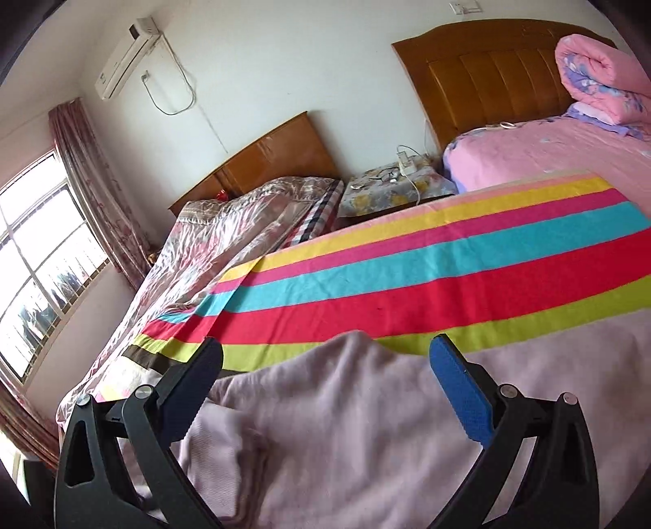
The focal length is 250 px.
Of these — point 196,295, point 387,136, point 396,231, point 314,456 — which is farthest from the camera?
point 387,136

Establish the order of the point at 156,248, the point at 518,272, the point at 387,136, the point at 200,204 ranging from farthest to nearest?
the point at 156,248 > the point at 200,204 > the point at 387,136 > the point at 518,272

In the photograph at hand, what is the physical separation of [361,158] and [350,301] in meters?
1.32

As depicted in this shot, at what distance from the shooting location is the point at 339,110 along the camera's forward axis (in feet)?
4.05

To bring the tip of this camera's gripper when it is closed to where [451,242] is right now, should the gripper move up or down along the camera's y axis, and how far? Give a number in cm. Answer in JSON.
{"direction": "up", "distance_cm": 7.1}

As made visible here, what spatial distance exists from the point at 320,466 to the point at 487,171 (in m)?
0.81

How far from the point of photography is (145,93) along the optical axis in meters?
1.25

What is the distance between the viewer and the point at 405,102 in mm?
1113

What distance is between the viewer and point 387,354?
0.20 meters

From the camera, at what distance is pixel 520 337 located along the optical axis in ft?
0.51

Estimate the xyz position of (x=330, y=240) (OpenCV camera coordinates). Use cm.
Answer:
(0.8, -5.1, 43.7)

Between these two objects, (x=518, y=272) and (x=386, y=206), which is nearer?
(x=518, y=272)

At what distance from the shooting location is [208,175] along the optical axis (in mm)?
1614

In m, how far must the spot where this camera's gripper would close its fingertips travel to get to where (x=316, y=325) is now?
0.17

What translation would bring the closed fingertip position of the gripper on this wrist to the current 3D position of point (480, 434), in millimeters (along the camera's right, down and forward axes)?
(47, 15, -74)

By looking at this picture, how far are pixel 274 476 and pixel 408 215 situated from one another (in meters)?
0.38

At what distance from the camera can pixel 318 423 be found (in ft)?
0.58

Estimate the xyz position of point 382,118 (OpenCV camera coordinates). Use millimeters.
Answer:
(315, -854, 1208)

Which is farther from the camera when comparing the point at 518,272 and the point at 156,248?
the point at 156,248

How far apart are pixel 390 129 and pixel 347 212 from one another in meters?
0.59

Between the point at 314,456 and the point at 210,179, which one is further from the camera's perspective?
the point at 210,179

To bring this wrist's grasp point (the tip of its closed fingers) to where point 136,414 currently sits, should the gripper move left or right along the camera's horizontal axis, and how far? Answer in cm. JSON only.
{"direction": "left", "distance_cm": 5.9}

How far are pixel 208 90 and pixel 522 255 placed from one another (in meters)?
1.88

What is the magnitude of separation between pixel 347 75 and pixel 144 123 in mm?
1693

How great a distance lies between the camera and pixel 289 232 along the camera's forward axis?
3.732 feet

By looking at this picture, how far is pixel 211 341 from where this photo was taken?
0.10 metres

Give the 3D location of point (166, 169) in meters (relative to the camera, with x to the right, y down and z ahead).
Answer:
(-1.361, -0.855, 1.701)
